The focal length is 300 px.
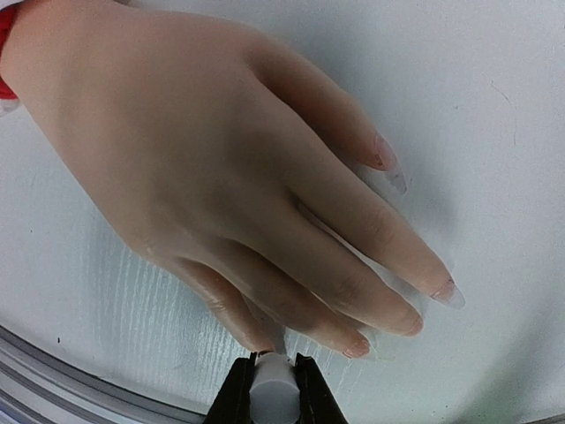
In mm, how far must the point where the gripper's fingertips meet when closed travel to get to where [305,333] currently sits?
17

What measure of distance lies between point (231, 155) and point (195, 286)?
0.160ft

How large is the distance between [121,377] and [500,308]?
201 millimetres

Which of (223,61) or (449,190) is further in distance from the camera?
(449,190)

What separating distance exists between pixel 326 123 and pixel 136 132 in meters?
0.060

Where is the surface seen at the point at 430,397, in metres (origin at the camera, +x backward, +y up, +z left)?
(-0.130, -0.101, -0.084)

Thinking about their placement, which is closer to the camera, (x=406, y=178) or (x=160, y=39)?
(x=160, y=39)

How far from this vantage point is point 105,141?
8.0cm

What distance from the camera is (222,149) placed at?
8.1 cm

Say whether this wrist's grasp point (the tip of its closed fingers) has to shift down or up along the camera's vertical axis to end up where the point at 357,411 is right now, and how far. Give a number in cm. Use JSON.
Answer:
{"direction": "down", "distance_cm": 5.1}

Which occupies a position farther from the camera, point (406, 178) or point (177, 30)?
point (406, 178)

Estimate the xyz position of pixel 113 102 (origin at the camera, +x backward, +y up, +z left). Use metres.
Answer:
(-0.077, 0.032, 0.048)

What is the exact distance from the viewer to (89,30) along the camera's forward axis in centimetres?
7.3

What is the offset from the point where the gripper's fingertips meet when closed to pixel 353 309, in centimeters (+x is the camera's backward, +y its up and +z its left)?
(-0.1, 1.9, -2.3)

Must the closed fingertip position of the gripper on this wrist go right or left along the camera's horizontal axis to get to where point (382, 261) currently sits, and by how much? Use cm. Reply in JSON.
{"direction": "right", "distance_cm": 3.2}

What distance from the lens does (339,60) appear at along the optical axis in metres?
0.110

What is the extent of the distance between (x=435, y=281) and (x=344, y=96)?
0.234ft

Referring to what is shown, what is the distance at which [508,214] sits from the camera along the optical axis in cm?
11.8

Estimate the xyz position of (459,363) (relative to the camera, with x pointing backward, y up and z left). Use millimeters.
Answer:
(-128, -80, -97)

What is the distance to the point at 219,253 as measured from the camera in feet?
0.298

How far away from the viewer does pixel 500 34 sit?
108 mm

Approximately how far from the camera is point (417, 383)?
0.422 ft

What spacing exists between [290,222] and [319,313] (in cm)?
3.8

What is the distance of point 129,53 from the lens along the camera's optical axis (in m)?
0.076

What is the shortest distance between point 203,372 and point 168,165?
0.099 meters
